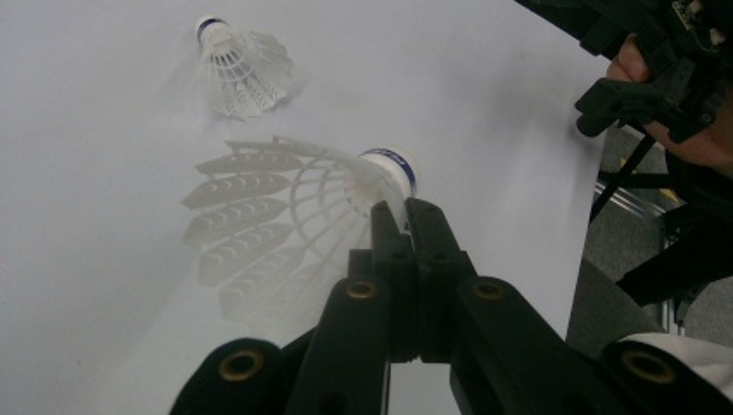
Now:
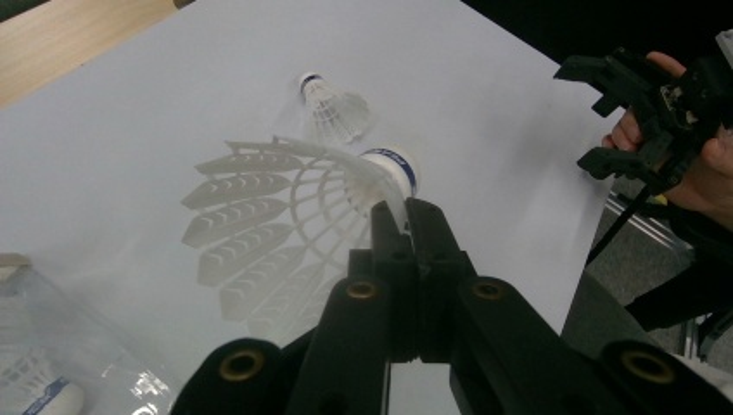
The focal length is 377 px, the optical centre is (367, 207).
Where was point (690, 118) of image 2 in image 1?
[716, 38]
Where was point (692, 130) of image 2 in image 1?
[719, 53]
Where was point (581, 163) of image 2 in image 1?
[581, 106]
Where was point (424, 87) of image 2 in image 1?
[369, 37]
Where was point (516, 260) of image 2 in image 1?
[500, 246]
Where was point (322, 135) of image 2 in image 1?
[232, 100]
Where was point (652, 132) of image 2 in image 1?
[666, 61]
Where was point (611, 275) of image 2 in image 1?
[588, 249]
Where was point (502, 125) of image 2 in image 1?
[469, 79]
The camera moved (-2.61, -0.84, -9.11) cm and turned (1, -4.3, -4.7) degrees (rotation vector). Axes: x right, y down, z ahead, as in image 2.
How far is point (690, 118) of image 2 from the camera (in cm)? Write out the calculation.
Same point in image 1: (716, 38)
Lens distortion: small
With the camera's turn undone = (716, 38) rotated by (-1, 4.3, 4.7) degrees = (783, 65)
Shift in x = 783 - 690 = 93 px
Pixels from centre = 783 - 367 = 416 px
Depth = (focal length · move right - pixels from centre · move ahead) / shift = (377 · (-2.61) - 416 · (-9.11)) / 93 = (-983.97 - (-3789.76)) / 93 = 2805.79 / 93 = 30.2 cm
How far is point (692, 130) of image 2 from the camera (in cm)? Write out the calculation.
Same point in image 1: (719, 53)
Lens distortion: small
With the camera's turn undone = (719, 53) rotated by (-1, 4.3, 4.7) degrees = (786, 81)
Shift in x = 786 - 692 = 94 px
Pixels from centre = 786 - 367 = 419 px
Depth = (focal length · move right - pixels from centre · move ahead) / shift = (377 · (-2.61) - 419 · (-9.11)) / 94 = (-983.97 - (-3817.09)) / 94 = 2833.12 / 94 = 30.1 cm
